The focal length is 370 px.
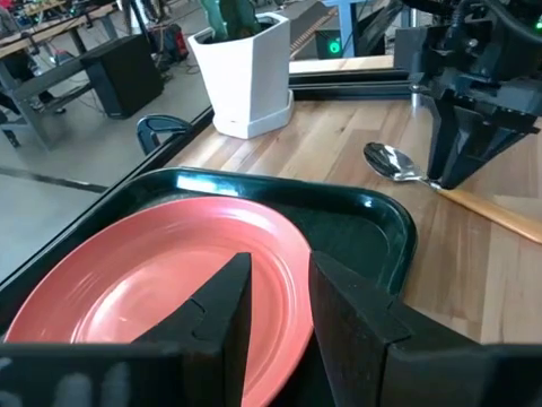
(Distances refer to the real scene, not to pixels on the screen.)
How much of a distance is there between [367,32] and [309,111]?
1.431 metres

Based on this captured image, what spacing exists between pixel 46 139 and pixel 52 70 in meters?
0.628

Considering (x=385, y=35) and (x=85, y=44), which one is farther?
(x=85, y=44)

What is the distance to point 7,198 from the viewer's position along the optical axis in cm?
265.6

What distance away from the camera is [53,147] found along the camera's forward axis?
3282 millimetres

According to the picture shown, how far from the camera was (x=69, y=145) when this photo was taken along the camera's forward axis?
3.241 metres

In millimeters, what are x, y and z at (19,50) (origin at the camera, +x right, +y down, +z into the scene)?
(-2174, -1325, 3033)

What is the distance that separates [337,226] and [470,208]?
11.7 centimetres

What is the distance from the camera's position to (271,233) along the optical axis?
1.061ft

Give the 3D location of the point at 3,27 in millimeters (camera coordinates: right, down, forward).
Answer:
(-2349, -1546, 3075)

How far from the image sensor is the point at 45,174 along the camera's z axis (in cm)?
284.1

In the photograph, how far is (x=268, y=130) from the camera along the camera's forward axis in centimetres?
54.2

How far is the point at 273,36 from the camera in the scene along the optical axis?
0.467 meters

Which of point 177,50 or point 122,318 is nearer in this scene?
point 122,318

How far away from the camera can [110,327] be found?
0.984 ft

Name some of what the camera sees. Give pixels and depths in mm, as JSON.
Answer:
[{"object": "plate", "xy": [158, 282], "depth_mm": 332}]

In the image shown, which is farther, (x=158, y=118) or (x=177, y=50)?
(x=177, y=50)

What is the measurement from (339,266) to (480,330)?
0.666 ft
